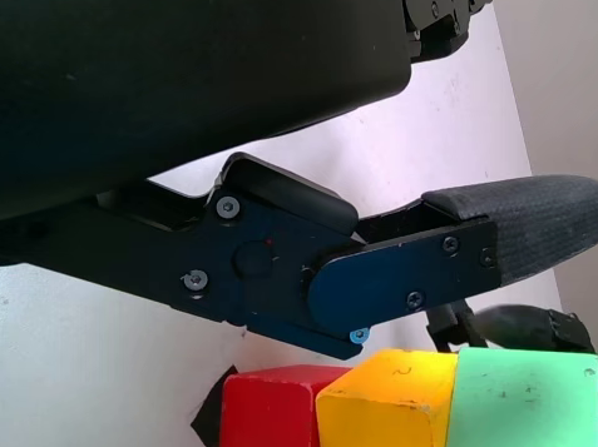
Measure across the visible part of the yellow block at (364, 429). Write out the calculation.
Actual size ≈ 4.6 cm
Opposite edges: (320, 432), (446, 424)
Size in the image = √((446 − 320)² + (432 − 424)²) = 126 px
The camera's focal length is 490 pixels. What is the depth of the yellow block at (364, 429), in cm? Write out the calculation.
Depth = focal length × actual size ÷ size in the image = 490 × 4.6 ÷ 126 = 17.9 cm
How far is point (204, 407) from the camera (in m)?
0.189
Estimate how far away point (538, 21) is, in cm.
55.8
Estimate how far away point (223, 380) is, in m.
0.198
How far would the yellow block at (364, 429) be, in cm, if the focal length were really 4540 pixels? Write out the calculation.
Depth = focal length × actual size ÷ size in the image = 4540 × 4.6 ÷ 126 = 165.7 cm
